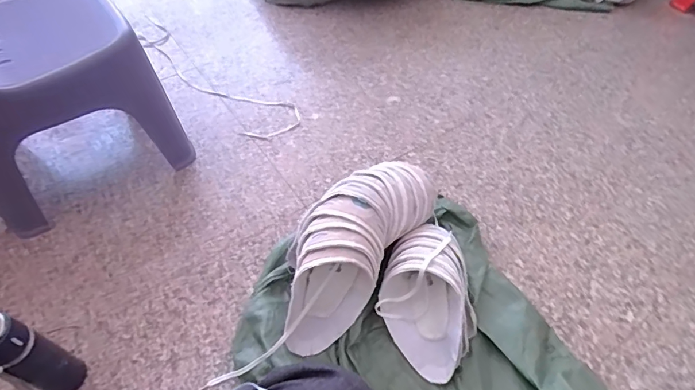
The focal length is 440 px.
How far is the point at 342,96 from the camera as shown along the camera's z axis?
1251 millimetres

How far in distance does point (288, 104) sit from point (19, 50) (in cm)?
59.0

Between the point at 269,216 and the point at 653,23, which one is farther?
the point at 653,23

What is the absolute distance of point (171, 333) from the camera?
820 millimetres

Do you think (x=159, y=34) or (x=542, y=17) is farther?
(x=542, y=17)

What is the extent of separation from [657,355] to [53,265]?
1.196 metres

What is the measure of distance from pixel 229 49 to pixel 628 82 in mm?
1226

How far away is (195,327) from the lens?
2.724 feet

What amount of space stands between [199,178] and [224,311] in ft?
1.090

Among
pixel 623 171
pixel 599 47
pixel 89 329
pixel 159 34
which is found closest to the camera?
pixel 89 329

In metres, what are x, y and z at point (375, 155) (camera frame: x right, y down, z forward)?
(0.071, -0.102, 1.113)

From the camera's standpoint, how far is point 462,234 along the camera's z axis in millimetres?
933

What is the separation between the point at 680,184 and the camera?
43.61 inches

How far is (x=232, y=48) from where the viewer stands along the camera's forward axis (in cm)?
130.4

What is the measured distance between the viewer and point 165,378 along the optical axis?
77.6 cm

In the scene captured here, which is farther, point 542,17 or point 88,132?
point 542,17

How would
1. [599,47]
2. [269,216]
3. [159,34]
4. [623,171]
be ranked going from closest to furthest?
[269,216] < [623,171] < [159,34] < [599,47]

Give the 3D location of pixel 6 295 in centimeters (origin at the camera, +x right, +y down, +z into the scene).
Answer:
(-65.3, 19.3, 83.5)

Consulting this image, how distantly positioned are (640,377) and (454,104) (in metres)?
0.772

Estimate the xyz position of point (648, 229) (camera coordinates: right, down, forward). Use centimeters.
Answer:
(68.1, 7.7, 98.9)

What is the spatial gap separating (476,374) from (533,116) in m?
0.761

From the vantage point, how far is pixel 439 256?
0.781m

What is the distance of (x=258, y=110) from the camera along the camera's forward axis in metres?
1.167
